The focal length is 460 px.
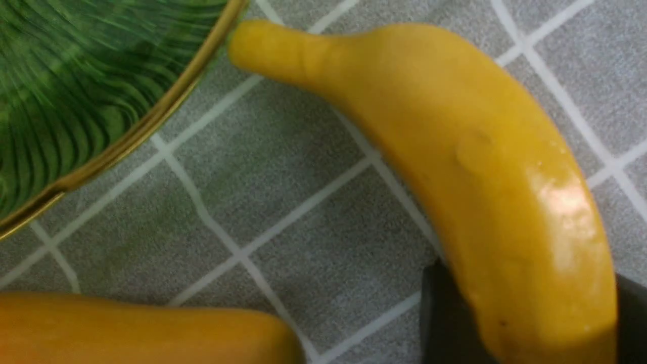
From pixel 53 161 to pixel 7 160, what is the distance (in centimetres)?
1.7

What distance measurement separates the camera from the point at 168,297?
14.4 centimetres

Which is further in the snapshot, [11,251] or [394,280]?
[11,251]

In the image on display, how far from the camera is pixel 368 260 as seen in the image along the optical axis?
0.428ft

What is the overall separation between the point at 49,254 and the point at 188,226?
0.165ft

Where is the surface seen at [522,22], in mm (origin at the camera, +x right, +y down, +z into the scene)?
(49, -43, 118)

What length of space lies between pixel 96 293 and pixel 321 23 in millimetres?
110

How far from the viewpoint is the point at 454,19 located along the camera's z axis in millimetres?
122

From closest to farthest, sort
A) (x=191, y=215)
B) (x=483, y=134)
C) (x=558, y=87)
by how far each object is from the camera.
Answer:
(x=483, y=134) → (x=558, y=87) → (x=191, y=215)

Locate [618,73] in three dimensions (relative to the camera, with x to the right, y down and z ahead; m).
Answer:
(0.072, -0.030, 0.116)

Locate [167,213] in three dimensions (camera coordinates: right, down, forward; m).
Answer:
(-0.051, 0.007, 0.142)

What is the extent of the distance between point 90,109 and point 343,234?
79 millimetres

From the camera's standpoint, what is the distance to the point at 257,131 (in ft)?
0.435

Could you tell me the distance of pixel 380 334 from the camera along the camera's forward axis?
0.132m

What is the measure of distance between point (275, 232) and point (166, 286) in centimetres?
4.1

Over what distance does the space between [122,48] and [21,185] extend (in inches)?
1.85

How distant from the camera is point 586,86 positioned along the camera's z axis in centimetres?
11.6

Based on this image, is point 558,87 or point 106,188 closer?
point 558,87

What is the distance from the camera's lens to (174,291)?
14.4 centimetres

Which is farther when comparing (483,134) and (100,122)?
(100,122)

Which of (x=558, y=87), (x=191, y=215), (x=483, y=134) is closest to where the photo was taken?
(x=483, y=134)

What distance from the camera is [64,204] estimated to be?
14.8 cm

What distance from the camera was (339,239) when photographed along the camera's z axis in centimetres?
13.1
